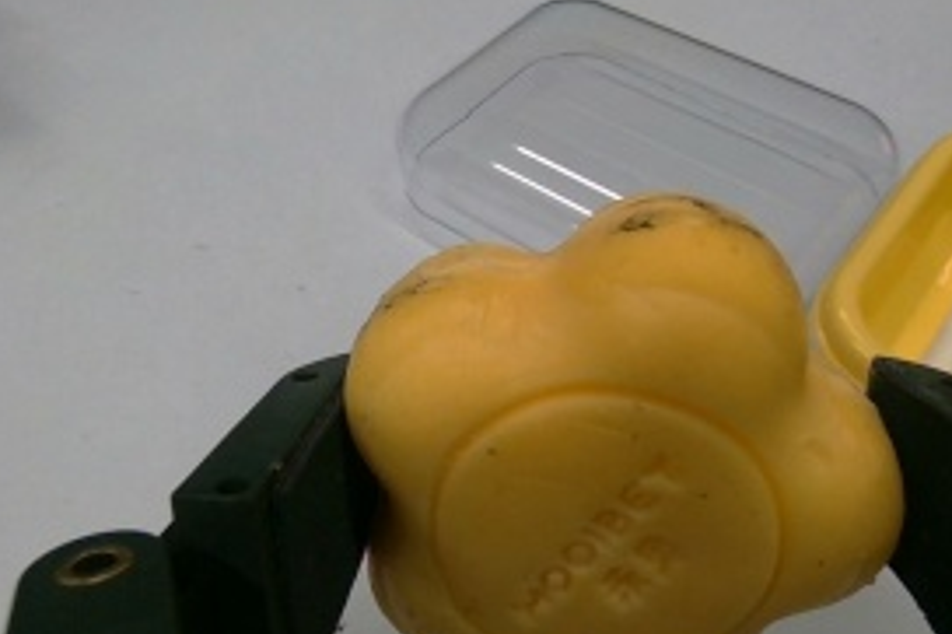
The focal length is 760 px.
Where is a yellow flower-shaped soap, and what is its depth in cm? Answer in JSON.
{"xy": [631, 460], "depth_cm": 7.2}
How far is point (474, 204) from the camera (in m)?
0.23
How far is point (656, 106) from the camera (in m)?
0.25
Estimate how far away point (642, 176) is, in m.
0.24
